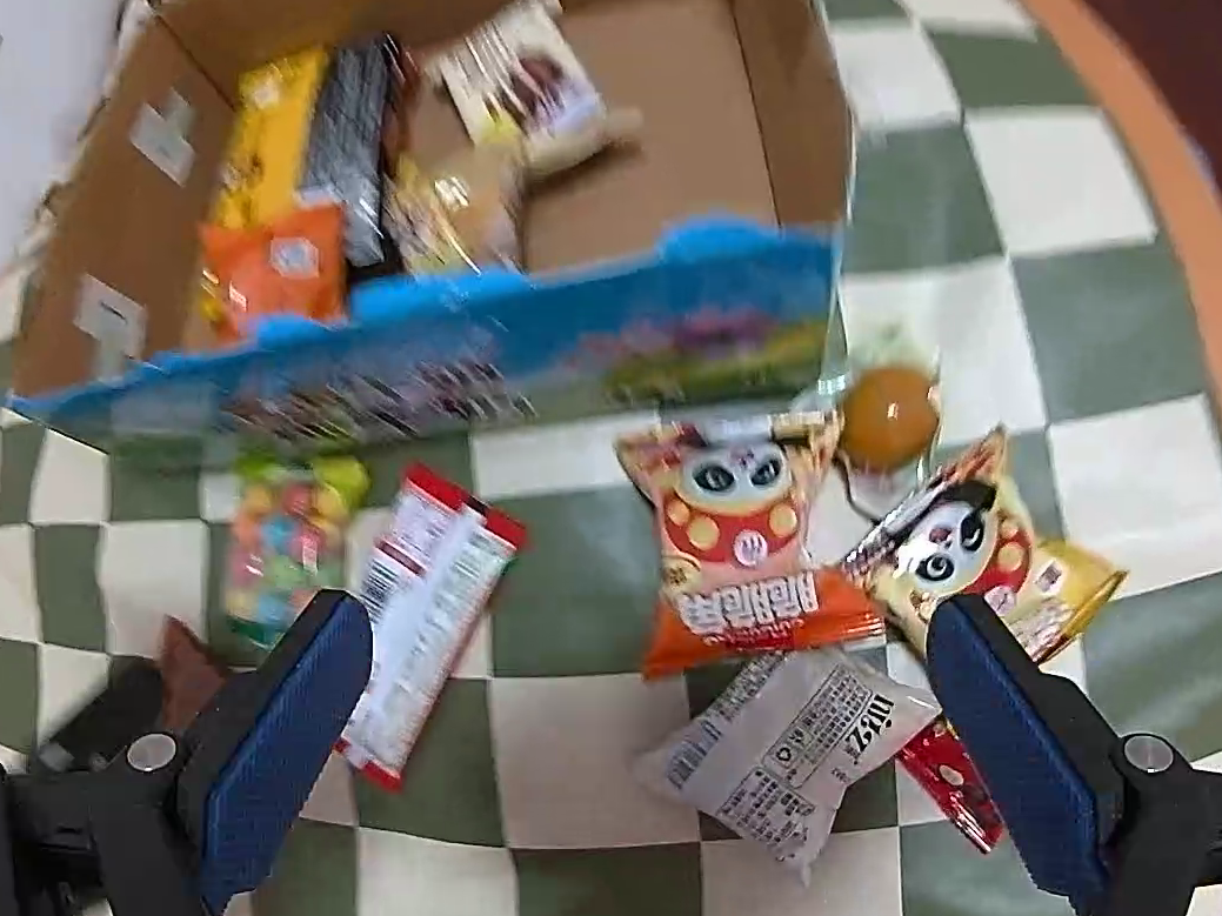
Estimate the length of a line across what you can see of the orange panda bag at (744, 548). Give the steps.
Real size ≈ 8.8 cm
Opposite edges: (721, 423), (763, 650)
Apparent size = √((763 - 721)² + (650 - 423)²) = 231 px
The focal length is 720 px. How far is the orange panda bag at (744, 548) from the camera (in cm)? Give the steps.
Distance from the camera = focal length × real size / apparent size = 720 × 8.8 / 231 = 27.4 cm
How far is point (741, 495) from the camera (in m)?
0.265
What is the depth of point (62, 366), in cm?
25.7
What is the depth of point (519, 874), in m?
0.251
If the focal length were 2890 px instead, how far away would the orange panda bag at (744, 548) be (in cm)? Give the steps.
Distance from the camera = focal length × real size / apparent size = 2890 × 8.8 / 231 = 110.1 cm
